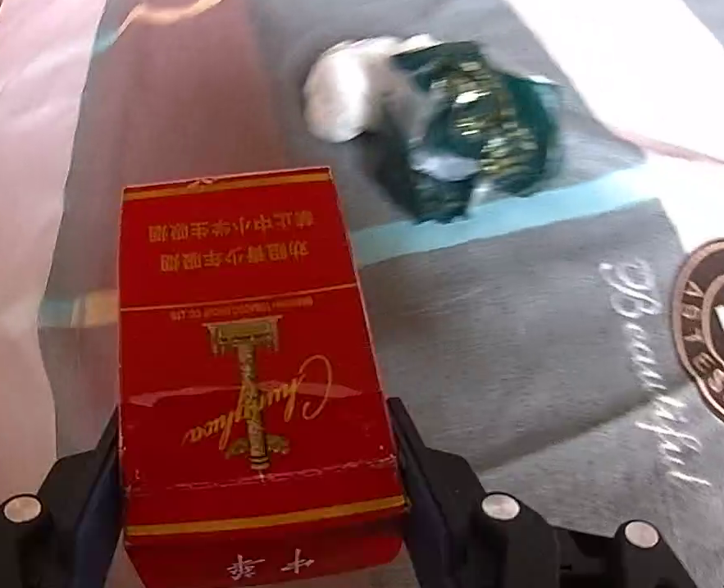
From the camera's point of view, is the point at (410, 66) or the point at (559, 250) farther away?
the point at (559, 250)
From where this photo was taken, how far away is the point at (187, 32)?
about 10.4 in
What's the distance from my viewpoint to the point at (494, 159)?
about 6.6 in
Depth to the point at (83, 269), please.
about 7.9 in
In this picture, how far from the camera is the point at (72, 523)?
about 2.6 in
